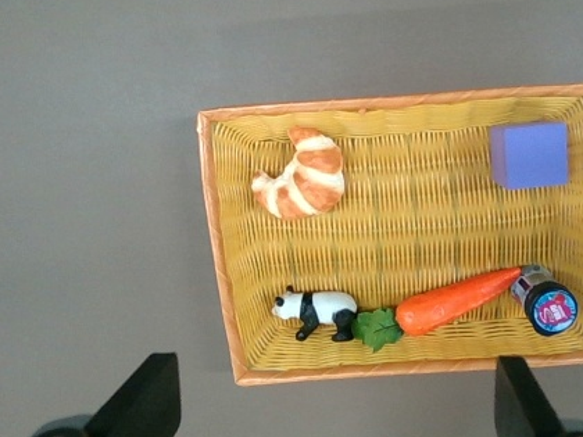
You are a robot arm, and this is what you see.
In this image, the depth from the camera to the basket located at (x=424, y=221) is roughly 59.2 cm.
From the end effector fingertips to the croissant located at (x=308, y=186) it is 38.3 cm.
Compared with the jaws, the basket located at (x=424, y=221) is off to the right.
